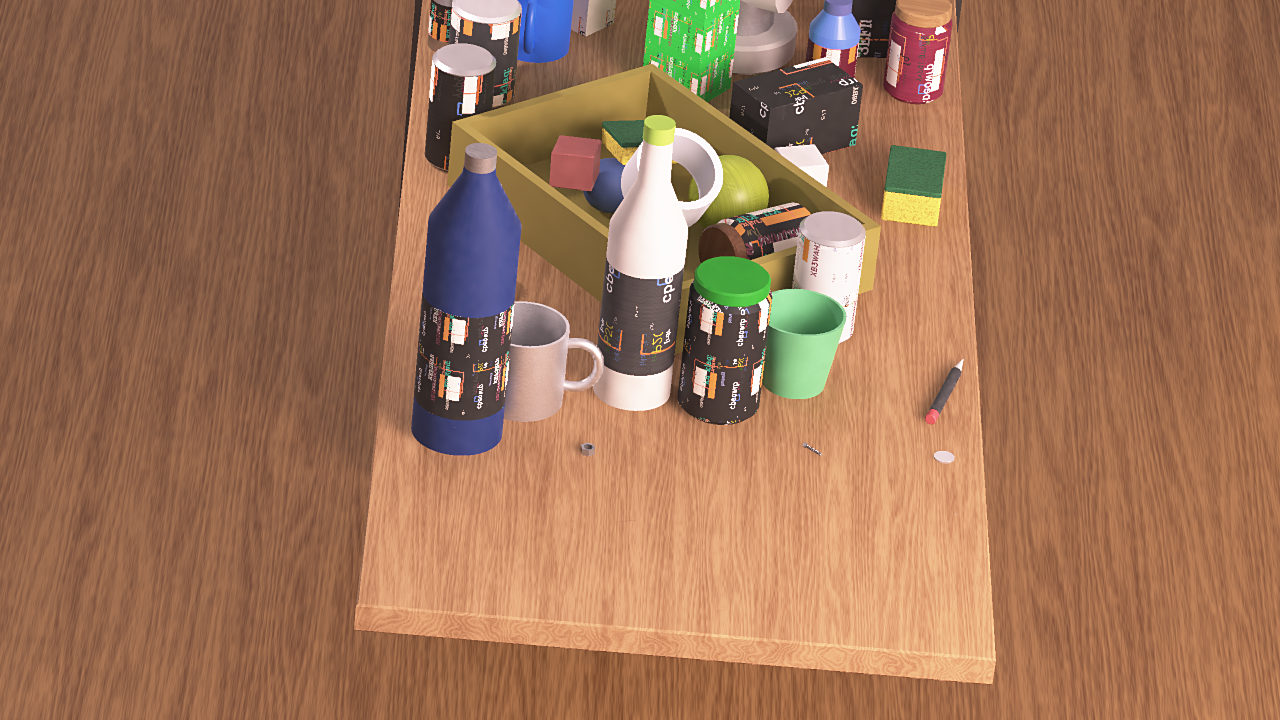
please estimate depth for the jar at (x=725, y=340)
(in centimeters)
about 541 centimeters

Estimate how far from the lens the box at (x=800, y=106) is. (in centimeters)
about 588 centimeters

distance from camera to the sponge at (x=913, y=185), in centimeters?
about 582 centimeters

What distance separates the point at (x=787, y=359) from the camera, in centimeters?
about 549 centimeters

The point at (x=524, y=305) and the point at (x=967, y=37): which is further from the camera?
the point at (x=967, y=37)

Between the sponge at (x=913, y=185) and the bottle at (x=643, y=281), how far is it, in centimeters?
about 52 centimeters

